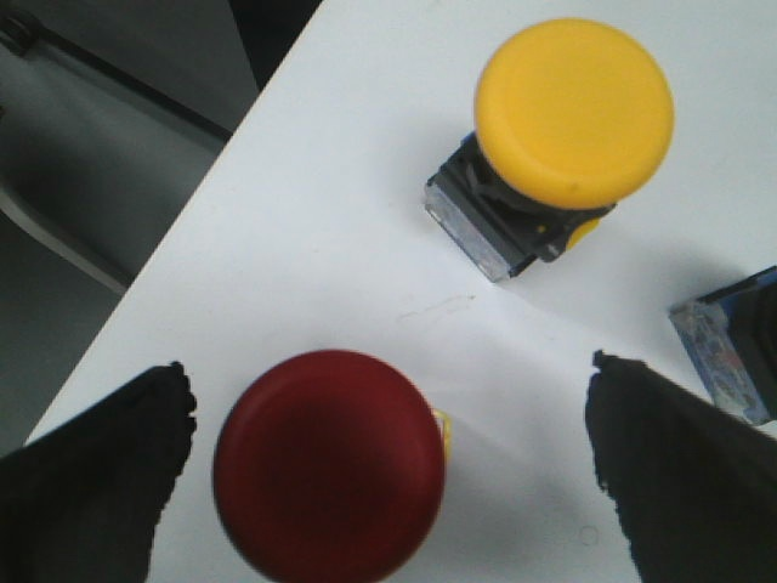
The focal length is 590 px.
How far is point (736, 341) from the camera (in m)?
0.155
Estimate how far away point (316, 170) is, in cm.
18.6
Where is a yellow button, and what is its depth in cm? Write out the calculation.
Position in the image: (576, 112)
Edges: (475, 113), (673, 113)
Span in pixels = 673 - 475 = 198 px
True span ~ 3.7 cm
Depth = focal length * true span / span in pixels = 590 * 3.7 / 198 = 11.0 cm
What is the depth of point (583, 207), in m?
0.112
